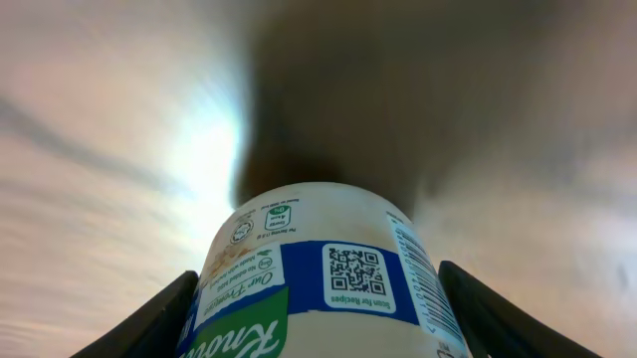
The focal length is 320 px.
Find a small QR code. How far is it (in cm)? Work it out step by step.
Location: (354, 265)
Edge pixels: (329, 269), (381, 273)
Size in pixels = sqrt((381 - 329)**2 + (273 - 269)**2) = 52 px
True size ~ 1.1 cm
Distance = focal length * true size / size in pixels = 320 * 1.1 / 52 = 6.8 cm
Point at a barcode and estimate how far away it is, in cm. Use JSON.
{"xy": [436, 318], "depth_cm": 6.4}
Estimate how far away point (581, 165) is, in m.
0.103
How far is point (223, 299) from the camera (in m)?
0.065
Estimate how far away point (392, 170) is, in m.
0.105
